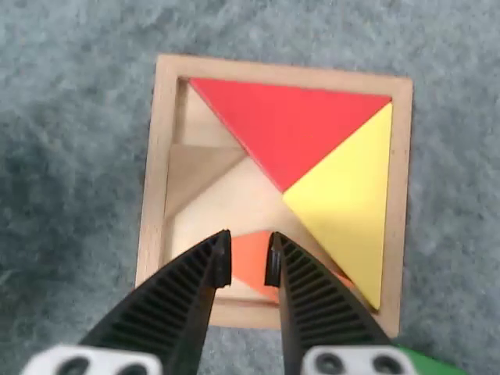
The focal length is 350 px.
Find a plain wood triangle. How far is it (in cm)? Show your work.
Position in the image: (195, 166)
Endpoints: (172, 145), (206, 187)
Apparent span = √((206 − 172)² + (187 − 145)²) = 54 px
True span ≈ 2.5 cm
Distance = focal length × true span ÷ apparent span = 350 × 2.5 ÷ 54 = 16.2 cm
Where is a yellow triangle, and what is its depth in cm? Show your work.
Position in the image: (339, 198)
Endpoints: (284, 200), (385, 206)
Apparent span = √((385 − 284)² + (206 − 200)²) = 101 px
True span ≈ 4.6 cm
Distance = focal length × true span ÷ apparent span = 350 × 4.6 ÷ 101 = 15.9 cm
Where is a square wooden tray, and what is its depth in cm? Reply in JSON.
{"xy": [176, 220], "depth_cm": 16.5}
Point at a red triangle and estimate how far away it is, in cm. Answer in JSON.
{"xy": [289, 126], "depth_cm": 16.6}
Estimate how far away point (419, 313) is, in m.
0.166
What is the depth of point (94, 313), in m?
0.162
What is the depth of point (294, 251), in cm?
11.6
